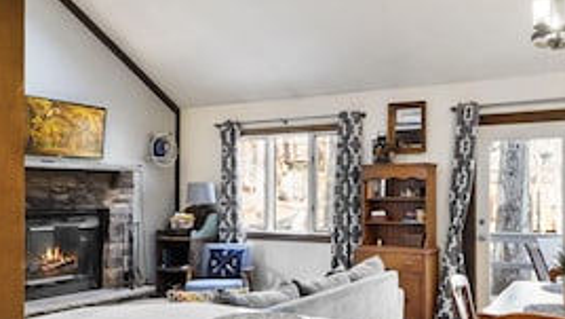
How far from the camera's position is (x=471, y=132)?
5397 mm

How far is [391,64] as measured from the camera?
221 inches

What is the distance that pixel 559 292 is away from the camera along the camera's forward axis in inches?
132

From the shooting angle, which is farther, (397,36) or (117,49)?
(117,49)

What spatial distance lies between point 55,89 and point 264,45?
2050 mm

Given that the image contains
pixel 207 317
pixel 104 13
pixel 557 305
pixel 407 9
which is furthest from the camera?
pixel 104 13

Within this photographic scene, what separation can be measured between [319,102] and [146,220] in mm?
2354

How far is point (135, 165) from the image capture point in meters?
6.71

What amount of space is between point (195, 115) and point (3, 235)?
5536 millimetres

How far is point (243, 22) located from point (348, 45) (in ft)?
3.21

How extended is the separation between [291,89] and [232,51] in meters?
0.76

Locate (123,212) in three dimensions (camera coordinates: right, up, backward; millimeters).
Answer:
(-1636, -572, -6638)

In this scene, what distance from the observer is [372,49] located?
5.48 meters

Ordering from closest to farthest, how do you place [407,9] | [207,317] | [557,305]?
[207,317]
[557,305]
[407,9]

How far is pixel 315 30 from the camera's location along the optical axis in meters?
5.45

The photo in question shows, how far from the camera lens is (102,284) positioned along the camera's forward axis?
21.2 feet

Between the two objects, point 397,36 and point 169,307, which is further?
point 397,36

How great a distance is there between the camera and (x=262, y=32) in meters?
5.69

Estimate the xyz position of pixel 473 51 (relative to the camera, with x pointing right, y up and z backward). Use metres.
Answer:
(1.67, 0.93, -5.10)

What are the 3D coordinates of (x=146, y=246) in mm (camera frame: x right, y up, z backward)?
(-1459, -970, -6892)

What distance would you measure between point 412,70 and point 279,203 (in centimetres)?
219

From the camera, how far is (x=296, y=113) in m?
6.61
